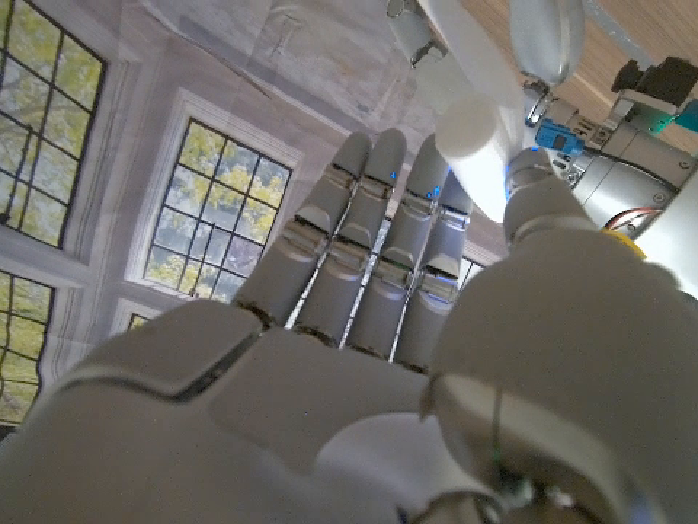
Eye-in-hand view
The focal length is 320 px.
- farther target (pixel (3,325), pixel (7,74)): pixel (3,325)
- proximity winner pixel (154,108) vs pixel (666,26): pixel (666,26)
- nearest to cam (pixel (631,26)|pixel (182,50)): pixel (631,26)
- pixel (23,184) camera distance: 542 mm
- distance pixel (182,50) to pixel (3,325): 518 mm
